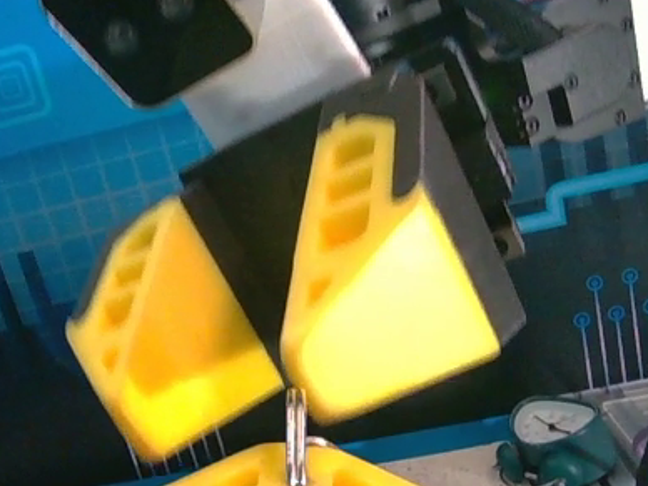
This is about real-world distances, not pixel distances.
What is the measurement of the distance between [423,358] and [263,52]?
0.100m

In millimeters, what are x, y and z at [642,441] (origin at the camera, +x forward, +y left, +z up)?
(631, -302, -189)

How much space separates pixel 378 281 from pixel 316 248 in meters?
0.015

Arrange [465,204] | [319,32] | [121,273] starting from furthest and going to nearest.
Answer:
[319,32]
[121,273]
[465,204]

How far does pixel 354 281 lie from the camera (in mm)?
101

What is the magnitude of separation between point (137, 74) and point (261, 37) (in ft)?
0.109

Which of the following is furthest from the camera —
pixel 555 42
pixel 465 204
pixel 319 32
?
pixel 555 42

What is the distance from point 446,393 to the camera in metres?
0.738

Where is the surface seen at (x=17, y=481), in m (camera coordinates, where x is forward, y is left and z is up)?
(0.785, 0.383, -0.299)

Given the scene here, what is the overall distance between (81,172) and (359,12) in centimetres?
53.4

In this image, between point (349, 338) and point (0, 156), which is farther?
point (0, 156)

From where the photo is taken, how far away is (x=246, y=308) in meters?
0.169

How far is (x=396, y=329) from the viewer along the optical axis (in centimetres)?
10.4

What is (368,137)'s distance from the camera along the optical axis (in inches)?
5.33

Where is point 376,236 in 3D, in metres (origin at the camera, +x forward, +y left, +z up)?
(0.106, -0.008, 0.001)

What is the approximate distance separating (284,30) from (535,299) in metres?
0.597

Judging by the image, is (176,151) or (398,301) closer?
(398,301)

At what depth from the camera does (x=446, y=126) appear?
17.3 centimetres

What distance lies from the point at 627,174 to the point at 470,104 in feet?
1.869

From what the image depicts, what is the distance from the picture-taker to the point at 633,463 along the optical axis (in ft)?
1.994

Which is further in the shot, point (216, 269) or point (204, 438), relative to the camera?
point (204, 438)

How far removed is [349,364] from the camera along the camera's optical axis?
10.1cm

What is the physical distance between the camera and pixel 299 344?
0.097m
